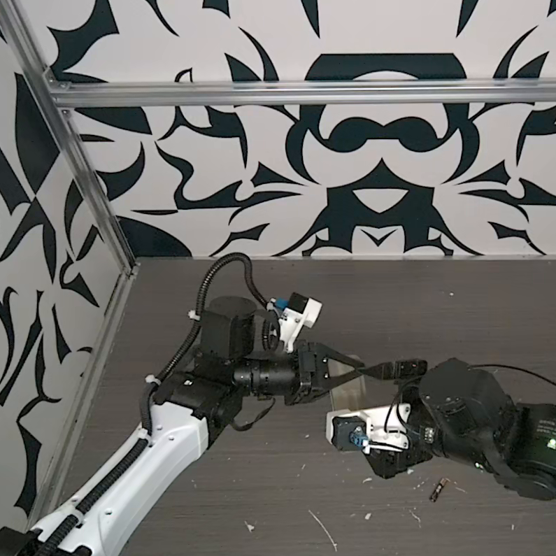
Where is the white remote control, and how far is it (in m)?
(352, 395), 0.710 m
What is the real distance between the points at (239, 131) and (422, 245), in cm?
48.2
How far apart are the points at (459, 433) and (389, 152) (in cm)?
70.7
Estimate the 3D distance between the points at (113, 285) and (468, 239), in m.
0.84
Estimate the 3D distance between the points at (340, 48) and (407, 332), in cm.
55.3
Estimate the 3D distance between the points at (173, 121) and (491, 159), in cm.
62.6
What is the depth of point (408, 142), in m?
1.05
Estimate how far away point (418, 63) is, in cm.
93.3
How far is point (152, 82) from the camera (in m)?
0.95
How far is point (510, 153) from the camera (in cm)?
107.5
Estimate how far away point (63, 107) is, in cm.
95.0
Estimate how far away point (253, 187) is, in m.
1.12
